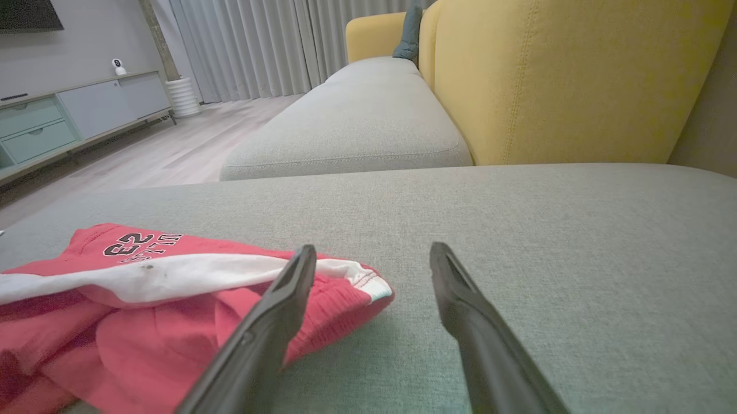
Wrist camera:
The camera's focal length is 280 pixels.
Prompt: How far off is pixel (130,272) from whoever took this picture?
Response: Roughly 15 centimetres

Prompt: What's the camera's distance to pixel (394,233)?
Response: Roughly 25 centimetres

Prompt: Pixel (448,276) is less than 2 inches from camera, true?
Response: No

